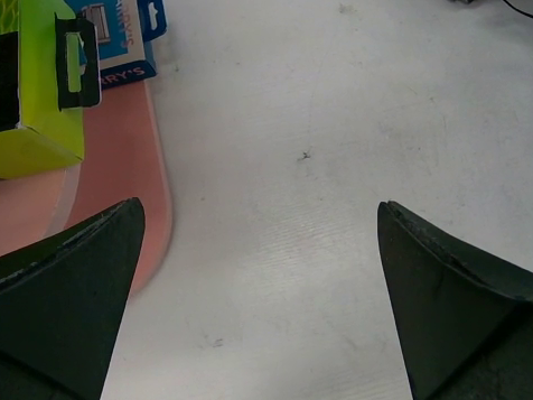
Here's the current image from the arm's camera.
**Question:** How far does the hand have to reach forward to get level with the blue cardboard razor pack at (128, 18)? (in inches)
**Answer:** Roughly 11.3 in

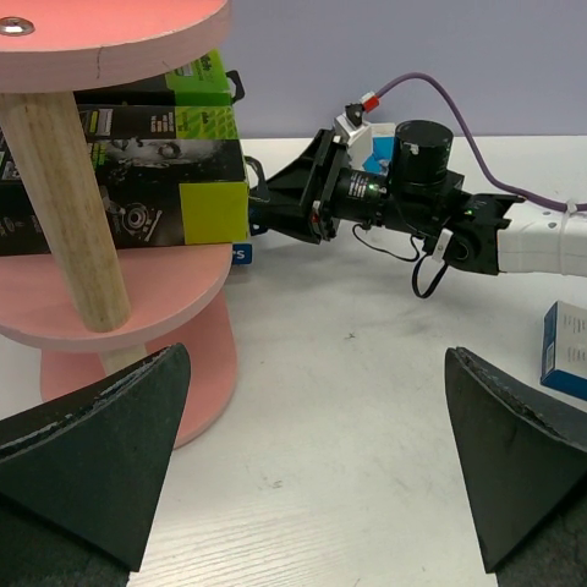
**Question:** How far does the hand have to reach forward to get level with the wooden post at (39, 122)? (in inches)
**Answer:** Roughly 3.4 in

